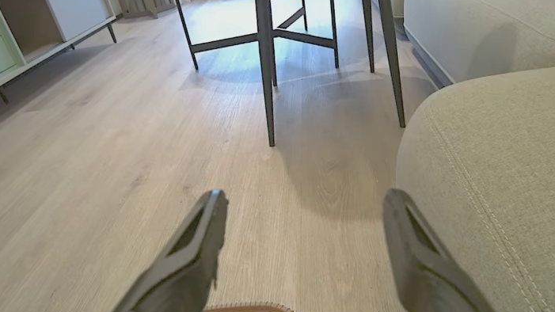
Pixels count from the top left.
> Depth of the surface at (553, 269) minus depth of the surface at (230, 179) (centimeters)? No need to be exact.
-77 cm
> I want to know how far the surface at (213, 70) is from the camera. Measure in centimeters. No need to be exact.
180 cm
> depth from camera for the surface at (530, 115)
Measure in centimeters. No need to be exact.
39 cm
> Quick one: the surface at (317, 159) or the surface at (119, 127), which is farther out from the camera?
the surface at (119, 127)
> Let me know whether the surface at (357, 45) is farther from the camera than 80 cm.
yes
